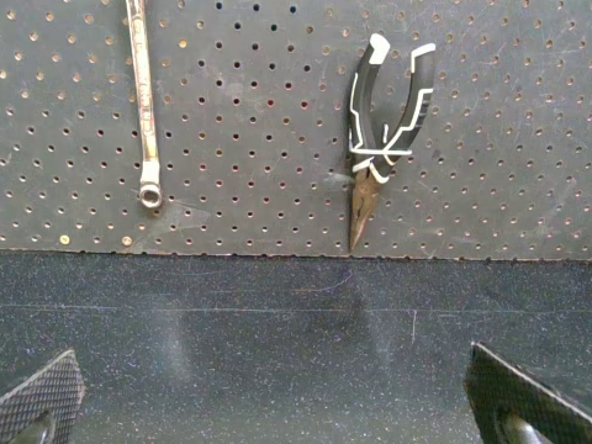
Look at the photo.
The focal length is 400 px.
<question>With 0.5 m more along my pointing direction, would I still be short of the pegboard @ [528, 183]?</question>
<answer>no</answer>
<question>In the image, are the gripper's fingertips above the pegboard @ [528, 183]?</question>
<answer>no</answer>
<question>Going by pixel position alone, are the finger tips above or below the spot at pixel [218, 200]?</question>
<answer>below</answer>
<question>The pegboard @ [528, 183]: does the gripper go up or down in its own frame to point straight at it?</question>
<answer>down</answer>
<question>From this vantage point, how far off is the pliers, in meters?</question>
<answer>0.28 m</answer>
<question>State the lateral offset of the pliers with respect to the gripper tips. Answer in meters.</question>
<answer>0.07 m to the right</answer>
